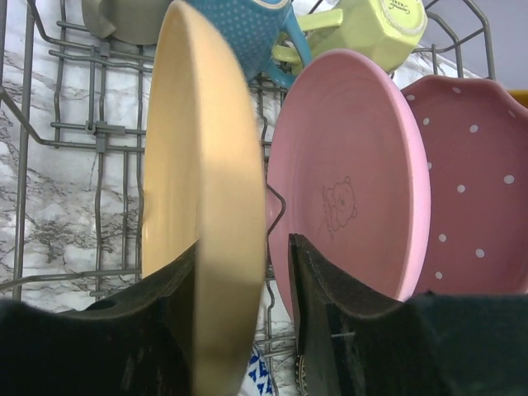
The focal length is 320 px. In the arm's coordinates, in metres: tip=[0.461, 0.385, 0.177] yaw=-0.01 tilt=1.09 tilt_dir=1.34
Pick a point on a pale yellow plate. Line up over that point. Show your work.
Pale yellow plate: pixel (204, 172)
Spot straight below the gripper: (196, 251)
Offset right in the picture ≈ -0.033 m (measured parallel to the ground, though from here the point appears right of the landing spot)
Offset up in the picture ≈ 0.018 m
Picture right, in the arm's axes = (cos(yaw), sin(yaw)) = (cos(-0.01), sin(-0.01)) = (1.000, -0.010)
Picture up, in the arm's axes = (-sin(yaw), cos(yaw)) = (0.010, 1.000)
Move = offset right × picture right + offset up × picture up = -0.033 × (1.000, -0.010) + 0.018 × (0.010, 1.000) = (-0.033, 0.018) m
New position = tip + move = (0.461, 0.385) + (-0.033, 0.018) = (0.428, 0.403) m
Distance to move = √((-0.033)² + 0.018²) = 0.038 m
Lined up before moving (within 0.02 m)? 0.038 ≥ 0.02, so no
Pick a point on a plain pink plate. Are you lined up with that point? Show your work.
Plain pink plate: pixel (347, 167)
Spot straight below the gripper: (196, 251)
Offset right in the picture ≈ 0.083 m
Offset up in the picture ≈ 0.055 m
Picture right, in the arm's axes = (cos(yaw), sin(yaw)) = (cos(-0.01), sin(-0.01)) = (1.000, -0.010)
Picture up, in the arm's axes = (-sin(yaw), cos(yaw)) = (0.010, 1.000)
Move = offset right × picture right + offset up × picture up = 0.083 × (1.000, -0.010) + 0.055 × (0.010, 1.000) = (0.084, 0.054) m
New position = tip + move = (0.461, 0.385) + (0.084, 0.054) = (0.545, 0.439) m
Distance to move = √(0.084² + 0.054²) = 0.100 m
Lined up (within 0.02 m)? 0.100 ≥ 0.02, so no
